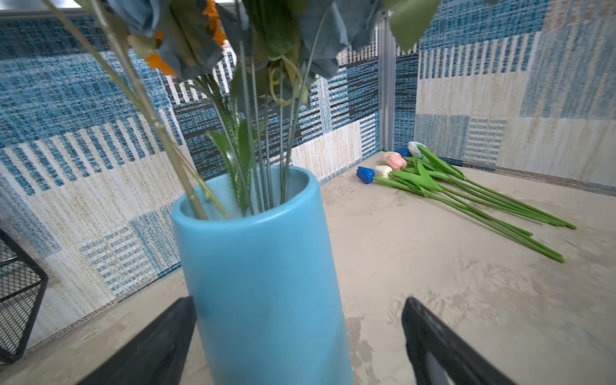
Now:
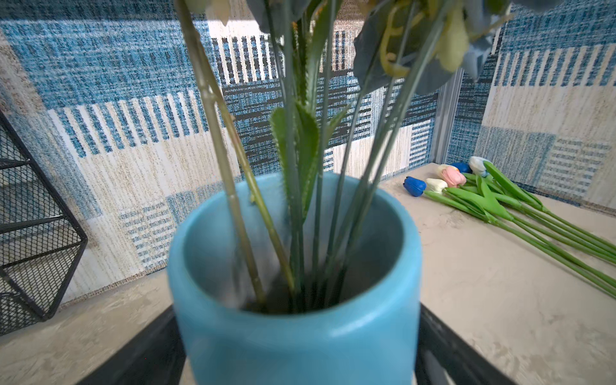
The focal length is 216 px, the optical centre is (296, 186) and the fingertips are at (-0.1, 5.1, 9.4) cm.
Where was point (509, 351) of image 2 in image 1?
[438, 295]
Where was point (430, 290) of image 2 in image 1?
[380, 260]
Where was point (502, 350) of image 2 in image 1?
[433, 296]
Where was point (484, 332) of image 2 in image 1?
[421, 285]
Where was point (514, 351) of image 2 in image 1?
[441, 295]
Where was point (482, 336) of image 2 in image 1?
[419, 289]
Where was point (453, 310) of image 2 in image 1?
[398, 273]
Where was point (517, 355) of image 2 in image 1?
[443, 297]
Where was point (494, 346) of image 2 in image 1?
[428, 294]
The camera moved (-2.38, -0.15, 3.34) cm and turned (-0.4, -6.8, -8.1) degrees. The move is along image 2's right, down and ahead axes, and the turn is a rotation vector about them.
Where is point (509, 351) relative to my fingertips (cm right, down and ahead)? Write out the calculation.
In image 1: (438, 295)
Lens distortion: small
Without the rotation = (438, 295) rotated by (0.4, 6.8, 8.1) degrees = (458, 325)
Disparity in x = 458 − 509 = -51 px
Pixels from centre = 458 − 296 = 162 px
Depth = (focal length × move right − pixels from centre × move ahead) / disparity = (216 × (-2.38) − 162 × 3.34) / (-51) = (-514.08 − 541.08) / (-51) = -1055.16 / (-51) = 20.7 cm
Right of the camera ≈ 20.6 cm
Down from the camera ≈ 14.8 cm
From the fingertips = (right, down, depth) − fingertips = (20.6, 14.8, 20.7) − (-0.1, 5.1, 9.4) = (20.7, 9.7, 11.3) cm
Between the fingers? no
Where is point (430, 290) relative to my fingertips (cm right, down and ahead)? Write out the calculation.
In image 1: (380, 260)
Lens distortion: small
Without the rotation = (380, 260) rotated by (0.4, 6.8, 8.1) degrees = (399, 276)
Disparity in x = 399 − 430 = -31 px
Pixels from centre = 399 − 296 = 103 px
Depth = (focal length × move right − pixels from centre × move ahead) / disparity = (216 × (-2.38) − 103 × 3.34) / (-31) = (-514.08 − 344.02) / (-31) = -858.1 / (-31) = 27.7 cm
Right of the camera ≈ 17.4 cm
Down from the camera ≈ 12.6 cm
From the fingertips = (right, down, depth) − fingertips = (17.4, 12.6, 27.7) − (-0.1, 5.1, 9.4) = (17.5, 7.5, 18.3) cm
Between the fingers? no
